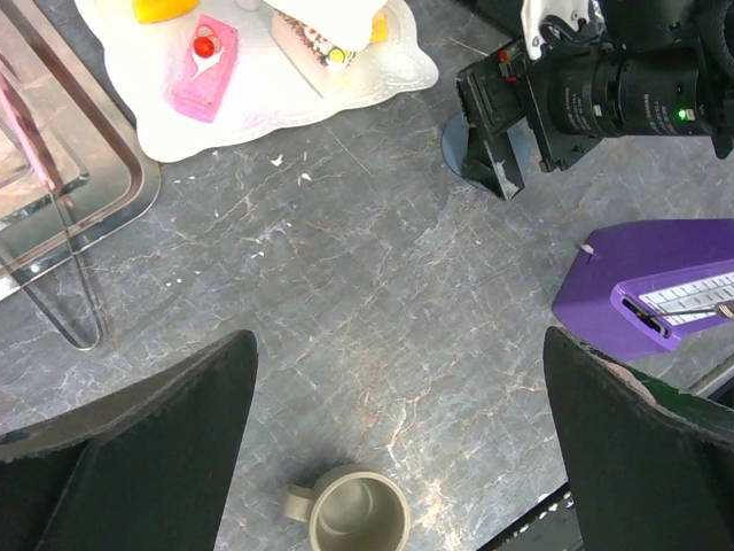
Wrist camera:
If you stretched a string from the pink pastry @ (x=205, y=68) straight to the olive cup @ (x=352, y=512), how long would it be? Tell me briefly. Straight line: 335 mm.
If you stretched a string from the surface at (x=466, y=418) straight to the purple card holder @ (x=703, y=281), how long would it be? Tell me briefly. Straight line: 208 mm.
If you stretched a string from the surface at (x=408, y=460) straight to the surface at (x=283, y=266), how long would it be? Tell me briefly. Straight line: 180 mm.
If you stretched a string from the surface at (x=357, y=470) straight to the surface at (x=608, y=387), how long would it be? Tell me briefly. Straight line: 266 mm.
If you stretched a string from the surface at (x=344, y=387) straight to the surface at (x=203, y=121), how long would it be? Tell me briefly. Straight line: 226 mm.
